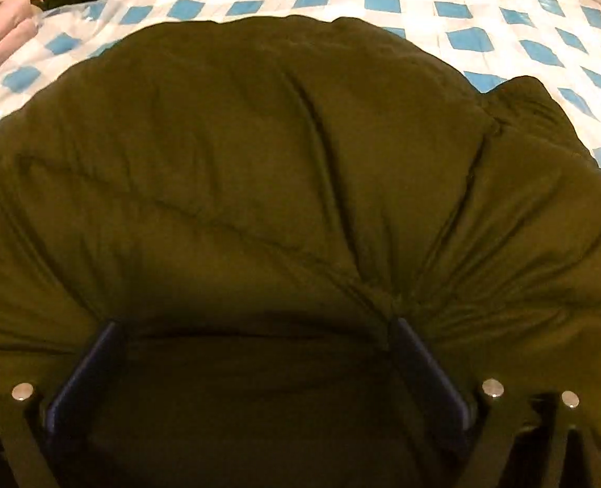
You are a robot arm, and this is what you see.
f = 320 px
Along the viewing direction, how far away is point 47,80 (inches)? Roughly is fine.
13 inches.
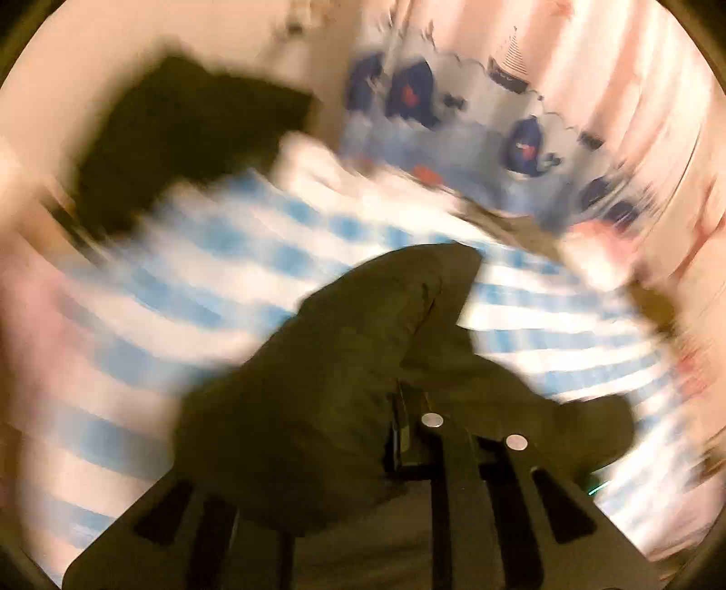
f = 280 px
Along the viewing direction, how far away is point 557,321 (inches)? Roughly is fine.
24 inches.
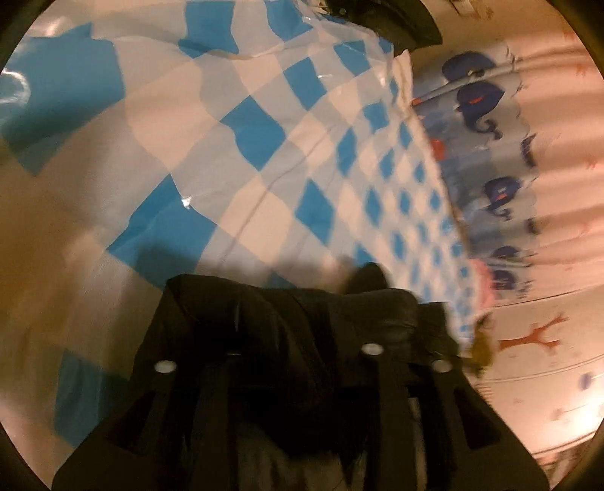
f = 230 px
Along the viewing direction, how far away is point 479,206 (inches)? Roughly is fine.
28 inches.
